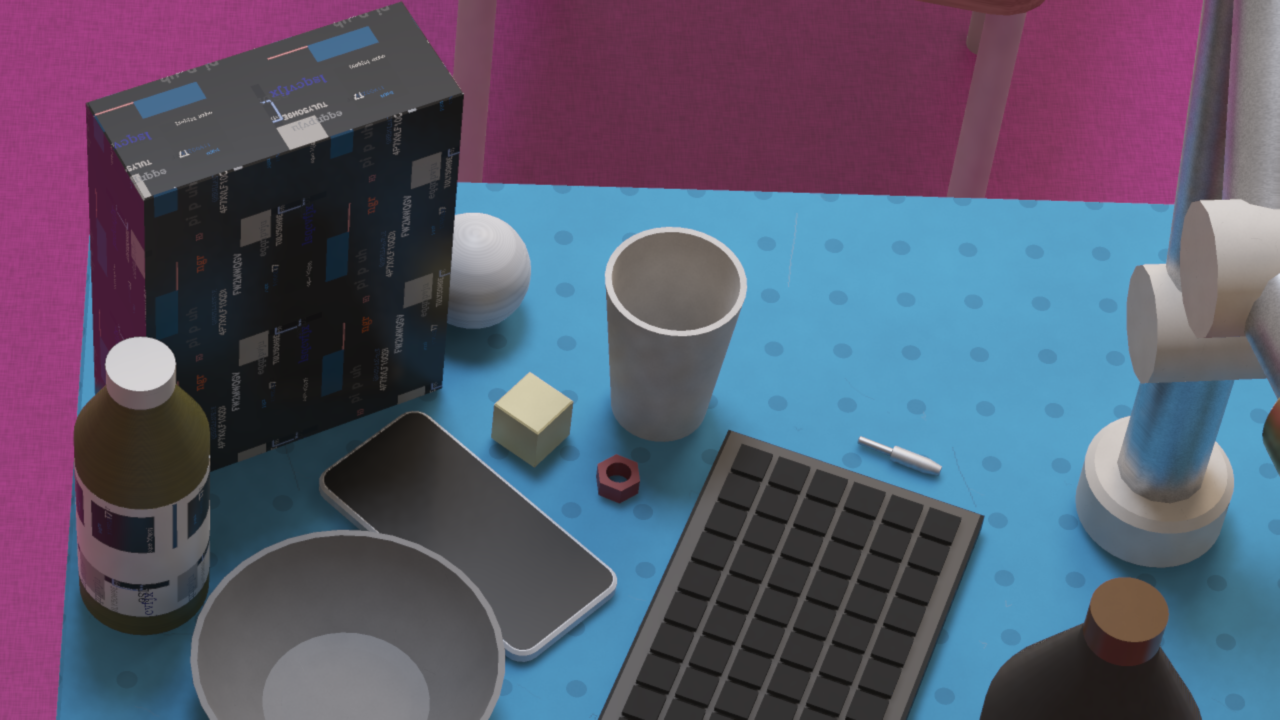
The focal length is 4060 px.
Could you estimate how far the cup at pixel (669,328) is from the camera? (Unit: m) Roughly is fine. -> 2.0
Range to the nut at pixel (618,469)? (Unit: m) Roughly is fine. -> 1.9
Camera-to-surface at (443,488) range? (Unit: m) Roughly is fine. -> 1.9
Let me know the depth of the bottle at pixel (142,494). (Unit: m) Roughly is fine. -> 1.8
